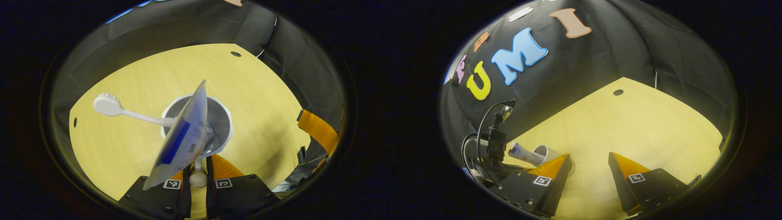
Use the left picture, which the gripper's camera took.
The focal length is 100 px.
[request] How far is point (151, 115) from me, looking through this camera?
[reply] About 22.7 cm
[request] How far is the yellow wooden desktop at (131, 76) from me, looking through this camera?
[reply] About 27.6 cm
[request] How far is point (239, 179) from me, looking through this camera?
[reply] About 6.5 cm
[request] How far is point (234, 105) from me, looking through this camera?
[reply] About 25.0 cm
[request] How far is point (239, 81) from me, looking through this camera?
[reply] About 29.0 cm
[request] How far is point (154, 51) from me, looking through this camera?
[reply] About 32.5 cm
